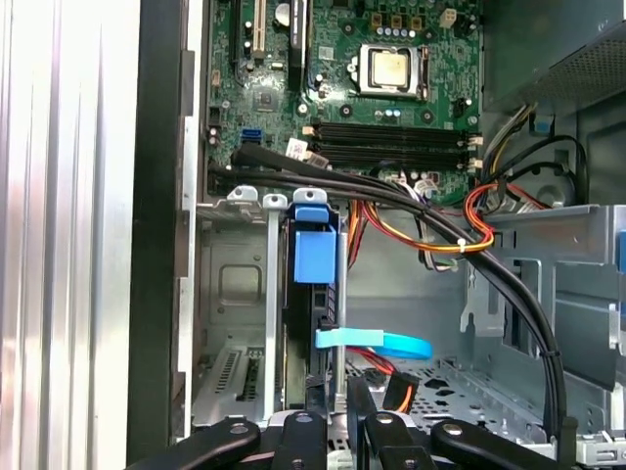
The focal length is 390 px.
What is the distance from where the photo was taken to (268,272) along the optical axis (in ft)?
0.659

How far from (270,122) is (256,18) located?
89 mm

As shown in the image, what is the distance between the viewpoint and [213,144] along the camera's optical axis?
12.75 inches

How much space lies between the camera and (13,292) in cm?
33.2

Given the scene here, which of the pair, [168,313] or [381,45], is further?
[381,45]

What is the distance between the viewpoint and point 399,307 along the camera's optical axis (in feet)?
1.204

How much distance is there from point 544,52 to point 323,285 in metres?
0.248

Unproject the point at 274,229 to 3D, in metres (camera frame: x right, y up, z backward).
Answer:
(-0.020, 0.005, -0.201)

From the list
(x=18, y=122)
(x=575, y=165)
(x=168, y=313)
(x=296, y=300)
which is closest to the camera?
(x=168, y=313)

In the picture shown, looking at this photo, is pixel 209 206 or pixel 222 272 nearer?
pixel 209 206

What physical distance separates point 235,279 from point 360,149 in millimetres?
161

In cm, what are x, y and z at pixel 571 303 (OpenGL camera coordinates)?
(20.4, -5.0, -30.2)

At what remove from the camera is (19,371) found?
33.2 cm

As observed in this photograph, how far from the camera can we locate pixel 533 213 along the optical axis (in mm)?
273

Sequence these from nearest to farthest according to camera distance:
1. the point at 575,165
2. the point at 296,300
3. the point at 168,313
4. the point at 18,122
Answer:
the point at 168,313 < the point at 296,300 < the point at 18,122 < the point at 575,165

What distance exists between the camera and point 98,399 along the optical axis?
0.338 m

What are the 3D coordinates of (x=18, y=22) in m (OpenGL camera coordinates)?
(-0.257, 0.189, -0.334)

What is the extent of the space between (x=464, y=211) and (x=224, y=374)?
228 millimetres

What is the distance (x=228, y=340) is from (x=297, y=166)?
17.2cm

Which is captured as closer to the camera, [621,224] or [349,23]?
[621,224]

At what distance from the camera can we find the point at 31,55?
335 mm

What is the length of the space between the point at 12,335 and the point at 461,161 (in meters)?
0.424

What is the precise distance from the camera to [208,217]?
0.299 m
